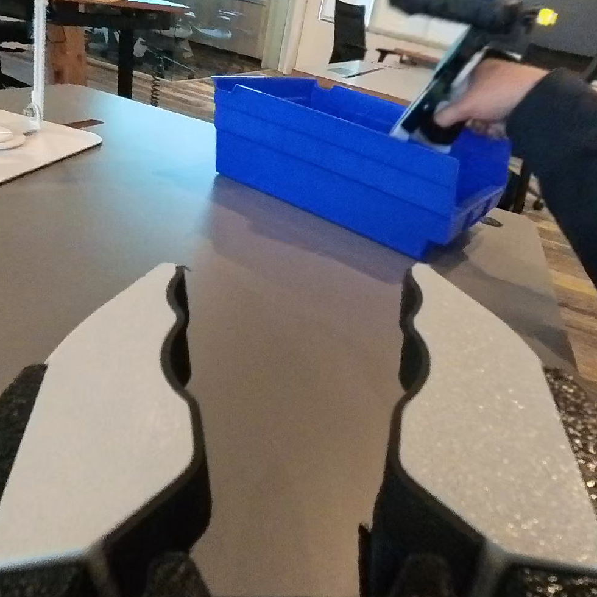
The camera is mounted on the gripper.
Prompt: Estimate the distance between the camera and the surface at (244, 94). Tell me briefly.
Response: That's 0.506 m.

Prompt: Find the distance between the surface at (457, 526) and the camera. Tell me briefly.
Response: I'd estimate 0.065 m.

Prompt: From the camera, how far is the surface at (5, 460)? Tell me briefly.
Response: About 0.072 m from the camera.

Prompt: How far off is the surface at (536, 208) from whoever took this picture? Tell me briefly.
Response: 3.546 m.

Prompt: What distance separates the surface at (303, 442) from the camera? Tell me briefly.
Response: Approximately 0.250 m.

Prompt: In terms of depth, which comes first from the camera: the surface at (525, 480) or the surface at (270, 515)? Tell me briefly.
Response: The surface at (525, 480), I think.

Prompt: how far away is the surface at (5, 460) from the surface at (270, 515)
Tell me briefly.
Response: approx 0.157 m

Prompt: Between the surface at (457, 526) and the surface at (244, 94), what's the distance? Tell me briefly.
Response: Just about 0.509 m.

